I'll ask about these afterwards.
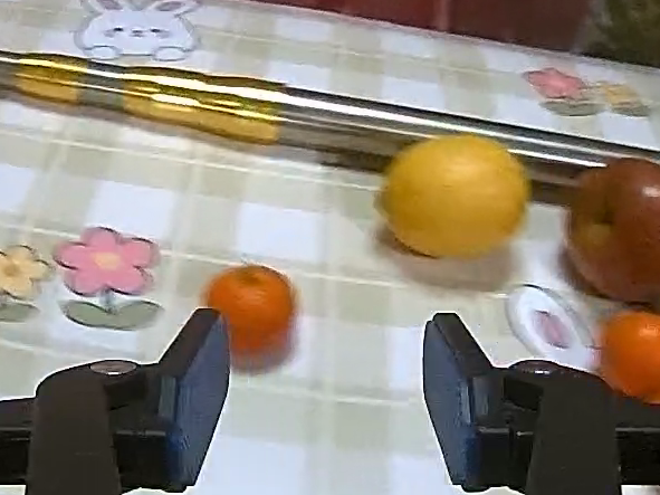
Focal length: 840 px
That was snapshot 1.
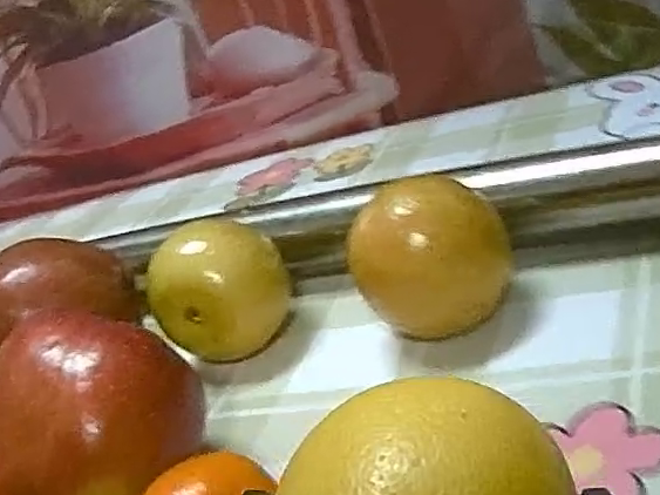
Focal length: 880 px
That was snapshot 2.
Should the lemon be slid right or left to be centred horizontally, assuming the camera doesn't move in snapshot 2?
Right

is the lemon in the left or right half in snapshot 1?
Right

